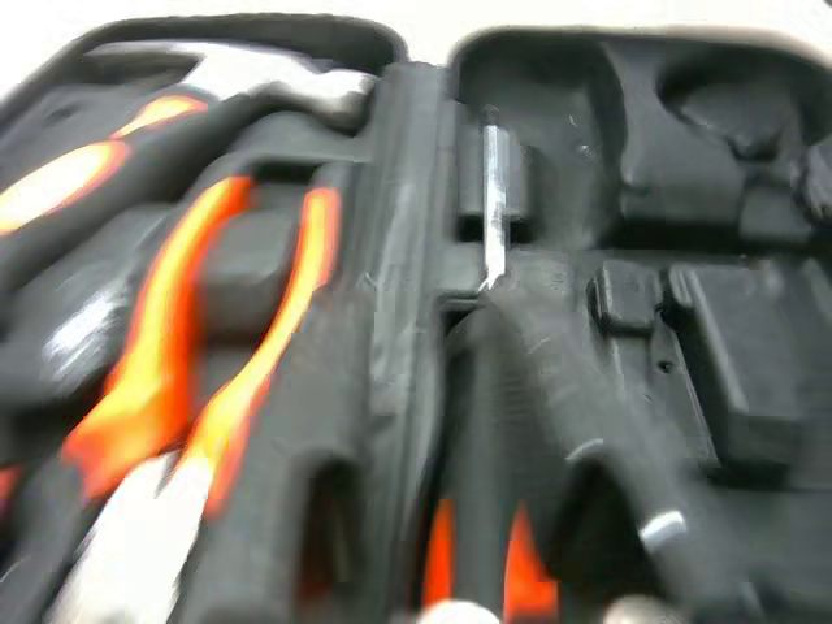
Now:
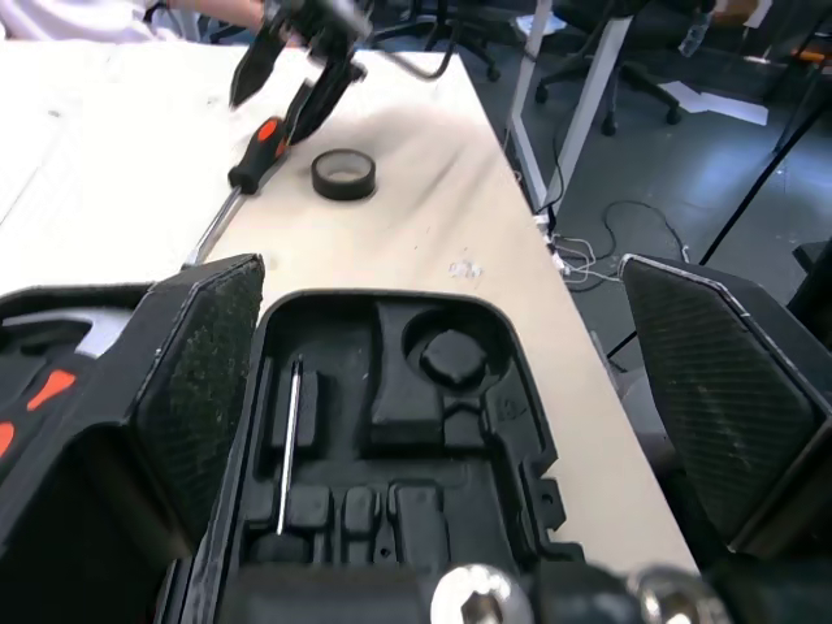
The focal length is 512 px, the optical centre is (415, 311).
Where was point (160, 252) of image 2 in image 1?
hidden
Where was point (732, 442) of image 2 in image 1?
on the gripper
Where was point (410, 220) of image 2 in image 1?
out of view
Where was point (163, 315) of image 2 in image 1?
on the gripper
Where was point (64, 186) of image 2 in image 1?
out of view
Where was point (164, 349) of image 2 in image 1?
on the gripper
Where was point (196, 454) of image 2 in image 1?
on the gripper
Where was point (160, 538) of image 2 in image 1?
on the gripper
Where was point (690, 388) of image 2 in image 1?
on the gripper
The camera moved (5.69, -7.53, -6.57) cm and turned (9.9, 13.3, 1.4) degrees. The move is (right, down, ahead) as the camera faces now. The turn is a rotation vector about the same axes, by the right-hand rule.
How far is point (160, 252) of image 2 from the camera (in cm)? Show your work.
Match in image 1: hidden, so can't triangulate
Estimated depth ≈ 37.3 cm
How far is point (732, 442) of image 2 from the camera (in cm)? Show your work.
Match in image 1: it moves with the camera, so can't triangulate
Estimated depth ≈ 6.7 cm
